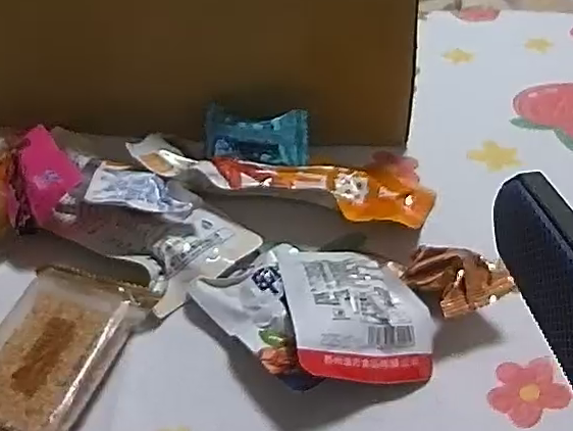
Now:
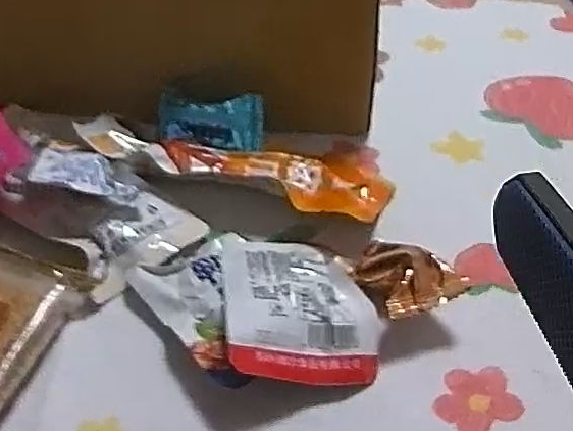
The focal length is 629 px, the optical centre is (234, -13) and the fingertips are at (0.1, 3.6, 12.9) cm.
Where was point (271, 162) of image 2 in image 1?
[319, 175]
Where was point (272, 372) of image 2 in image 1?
[340, 373]
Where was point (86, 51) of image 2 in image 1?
[130, 72]
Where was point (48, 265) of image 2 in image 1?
[110, 282]
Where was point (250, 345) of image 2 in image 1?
[317, 349]
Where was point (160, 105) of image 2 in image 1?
[207, 123]
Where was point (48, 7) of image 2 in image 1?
[93, 30]
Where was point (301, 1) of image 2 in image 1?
[343, 19]
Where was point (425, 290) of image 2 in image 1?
[475, 290]
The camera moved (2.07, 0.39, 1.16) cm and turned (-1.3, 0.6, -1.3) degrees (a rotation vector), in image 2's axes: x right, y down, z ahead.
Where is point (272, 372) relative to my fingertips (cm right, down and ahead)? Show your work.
Match in image 1: (340, 373)
Lens distortion: too large to triangulate
Estimated depth ≈ 19.6 cm
Right of the camera ≈ 1.4 cm
Down from the camera ≈ 13.8 cm
Offset = (right, down, depth) - fingertips = (1.4, 13.8, 19.6) - (0.1, 3.6, 12.9) = (1.3, 10.2, 6.7) cm
Between the fingers? no
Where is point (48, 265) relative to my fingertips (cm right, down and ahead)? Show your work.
Match in image 1: (110, 282)
Lens distortion: too large to triangulate
Estimated depth ≈ 25.4 cm
Right of the camera ≈ -8.3 cm
Down from the camera ≈ 12.4 cm
Offset = (right, down, depth) - fingertips = (-8.3, 12.4, 25.4) - (0.1, 3.6, 12.9) = (-8.4, 8.8, 12.5) cm
Between the fingers? no
